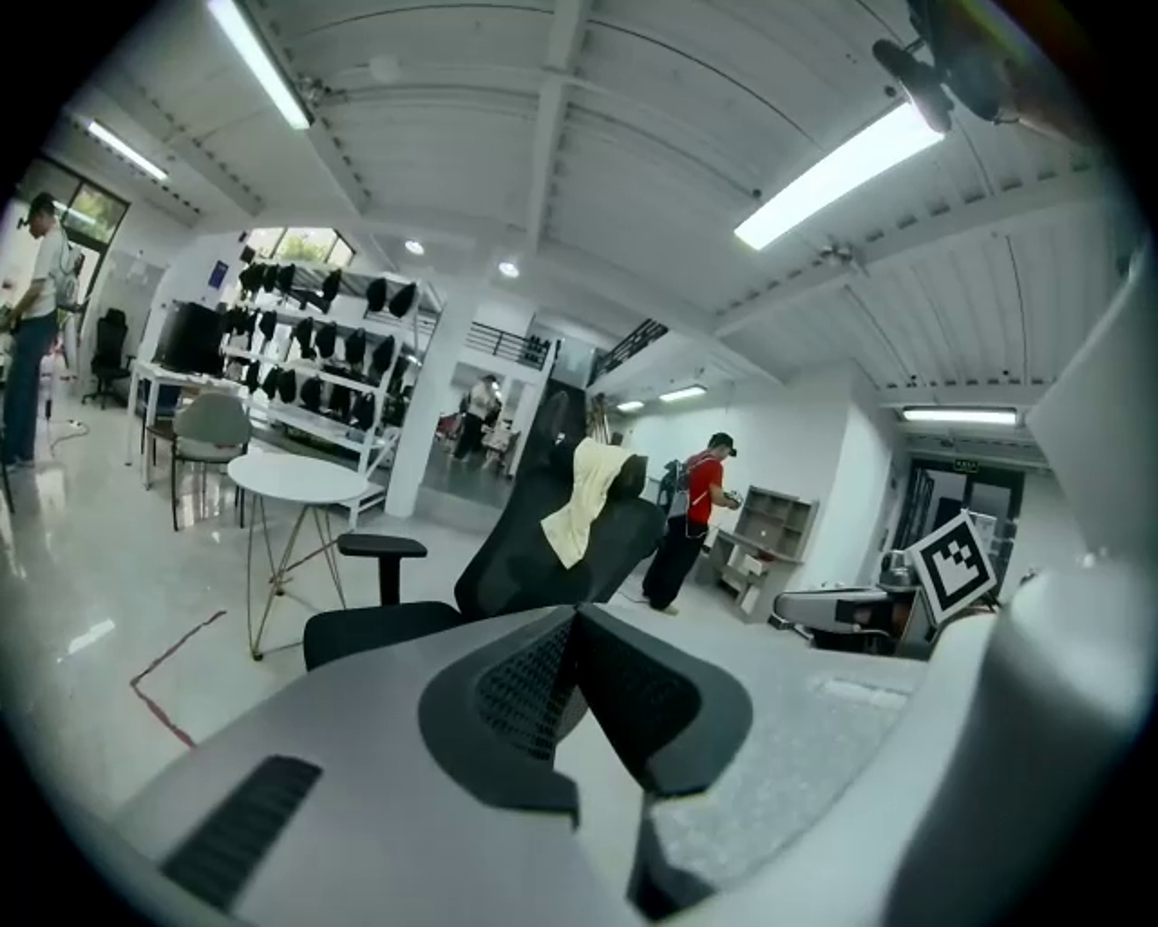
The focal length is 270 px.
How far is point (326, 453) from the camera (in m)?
2.170
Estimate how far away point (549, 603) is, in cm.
69.7
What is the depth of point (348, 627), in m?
0.480
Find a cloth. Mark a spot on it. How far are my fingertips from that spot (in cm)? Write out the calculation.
Where the fingertips would meet: at (594, 593), depth ≈ 11.0 cm
Cloth: at (597, 462), depth ≈ 85.1 cm
Ahead = object depth − fingertip depth = 85.1 − 11.0 = 74.1 cm
Right of the fingertips ≈ 6.3 cm
Down from the fingertips ≈ -6.9 cm
Total distance = √(ahead² + right² + down²) = √(74.1² + 6.3² + (-6.9)²) = 74.7 cm
